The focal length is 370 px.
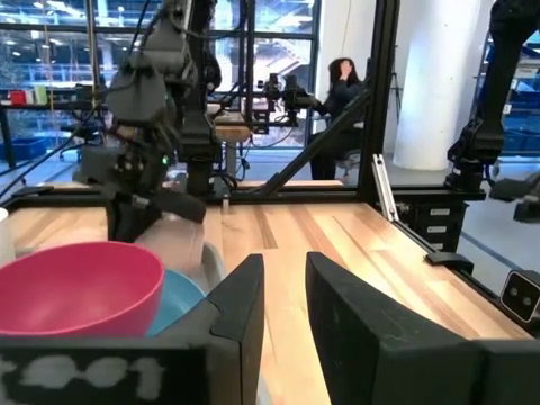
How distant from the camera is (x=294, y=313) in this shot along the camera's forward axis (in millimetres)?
422

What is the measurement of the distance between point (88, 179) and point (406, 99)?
147.45 inches

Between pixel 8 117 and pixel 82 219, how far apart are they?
4.25 metres

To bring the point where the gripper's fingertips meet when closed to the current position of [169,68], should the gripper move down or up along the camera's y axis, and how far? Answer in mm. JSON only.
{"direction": "up", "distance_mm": 187}

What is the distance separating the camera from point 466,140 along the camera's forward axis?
794 millimetres

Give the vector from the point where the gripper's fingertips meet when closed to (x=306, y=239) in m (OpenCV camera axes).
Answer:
(0.055, 0.042, 0.510)

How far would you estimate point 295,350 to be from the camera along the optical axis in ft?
1.19

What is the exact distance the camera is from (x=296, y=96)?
1805 mm

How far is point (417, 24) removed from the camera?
3.48 m

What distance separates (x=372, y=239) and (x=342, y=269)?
0.56m

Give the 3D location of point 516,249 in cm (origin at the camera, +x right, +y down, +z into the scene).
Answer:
(177.1, 33.6, 266.7)

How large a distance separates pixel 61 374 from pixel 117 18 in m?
4.60

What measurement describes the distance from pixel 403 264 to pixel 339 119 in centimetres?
34.0

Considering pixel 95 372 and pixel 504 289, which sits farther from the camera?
pixel 504 289

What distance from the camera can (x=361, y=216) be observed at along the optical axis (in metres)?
0.74

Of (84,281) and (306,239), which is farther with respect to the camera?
(306,239)

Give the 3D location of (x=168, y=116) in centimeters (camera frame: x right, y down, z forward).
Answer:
(-11.6, -9.7, 40.9)

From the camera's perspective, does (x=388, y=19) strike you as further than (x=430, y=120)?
No

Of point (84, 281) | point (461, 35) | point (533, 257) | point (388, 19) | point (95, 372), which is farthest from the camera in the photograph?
point (461, 35)

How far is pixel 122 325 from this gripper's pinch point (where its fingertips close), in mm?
232

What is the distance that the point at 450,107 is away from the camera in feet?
11.68

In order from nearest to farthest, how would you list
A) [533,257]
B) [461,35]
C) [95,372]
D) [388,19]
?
[95,372] < [388,19] < [533,257] < [461,35]

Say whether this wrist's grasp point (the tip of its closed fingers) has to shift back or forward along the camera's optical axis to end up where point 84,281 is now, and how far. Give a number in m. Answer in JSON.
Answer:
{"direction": "forward", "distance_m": 0.262}

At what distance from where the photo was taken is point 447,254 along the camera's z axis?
0.56m

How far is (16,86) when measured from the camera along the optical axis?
3.90 meters

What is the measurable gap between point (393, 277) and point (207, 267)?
25.7cm

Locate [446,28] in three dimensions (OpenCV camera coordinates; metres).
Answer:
(1.596, -1.580, 3.369)
